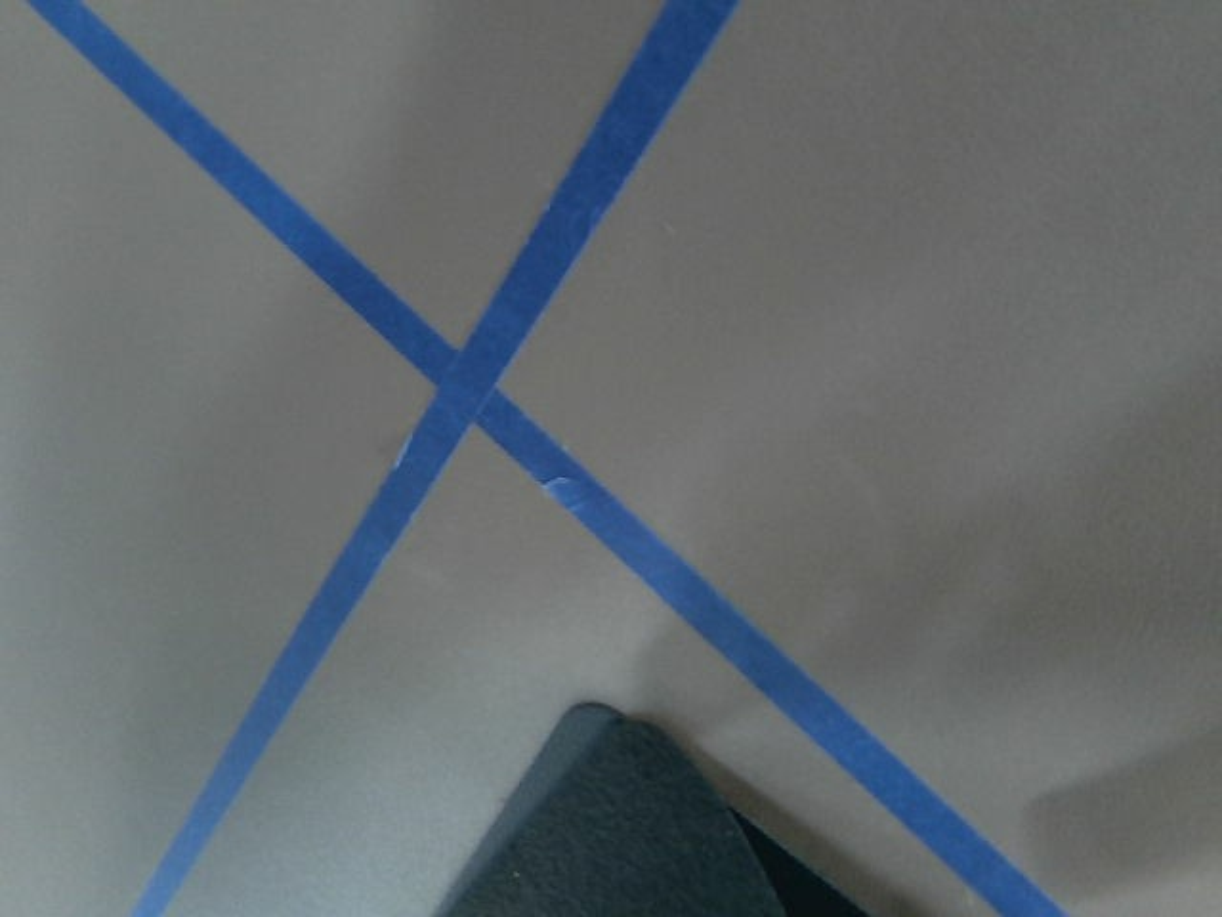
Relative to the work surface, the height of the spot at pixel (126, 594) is 0.0cm.
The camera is 14.7cm above the work surface.
